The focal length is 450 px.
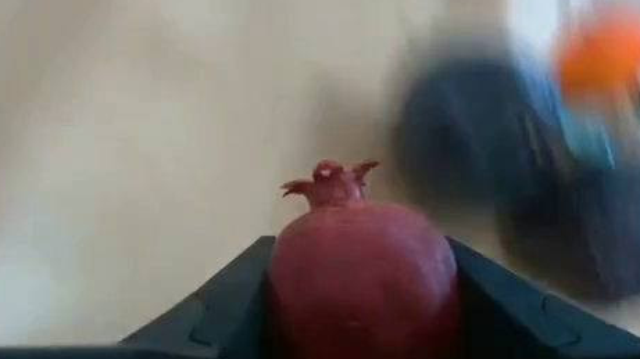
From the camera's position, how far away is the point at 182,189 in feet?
0.512

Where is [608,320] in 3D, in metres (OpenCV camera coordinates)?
(0.123, 0.060, 0.190)

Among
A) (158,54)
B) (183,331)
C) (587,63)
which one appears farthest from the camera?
(587,63)

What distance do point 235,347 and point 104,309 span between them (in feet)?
0.298

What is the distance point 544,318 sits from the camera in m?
0.066

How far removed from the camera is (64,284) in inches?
5.31

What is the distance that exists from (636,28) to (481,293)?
193mm

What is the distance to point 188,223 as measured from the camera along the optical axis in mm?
152

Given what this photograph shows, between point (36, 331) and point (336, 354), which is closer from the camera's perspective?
point (336, 354)

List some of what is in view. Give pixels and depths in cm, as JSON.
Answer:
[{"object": "small crown", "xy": [332, 187], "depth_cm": 9.6}]

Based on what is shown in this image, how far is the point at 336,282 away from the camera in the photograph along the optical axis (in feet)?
0.258

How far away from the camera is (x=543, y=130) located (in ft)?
0.496

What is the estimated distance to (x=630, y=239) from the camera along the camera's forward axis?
14.6cm

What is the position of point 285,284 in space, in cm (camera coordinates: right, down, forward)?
(-0.6, 1.9, 8.2)

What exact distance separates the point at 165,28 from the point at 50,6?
0.041m

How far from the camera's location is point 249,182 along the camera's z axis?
6.47 inches

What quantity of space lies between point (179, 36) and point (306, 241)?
4.99 inches

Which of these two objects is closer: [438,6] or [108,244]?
[108,244]
